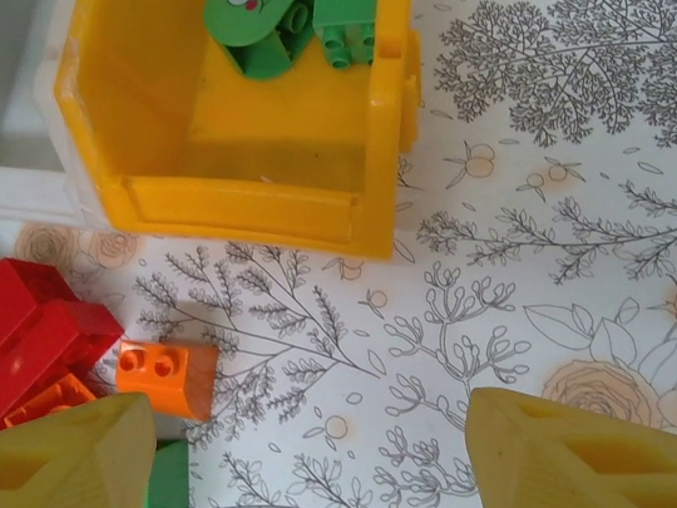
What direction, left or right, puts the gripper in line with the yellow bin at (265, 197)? left
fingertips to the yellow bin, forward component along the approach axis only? 9.9 cm
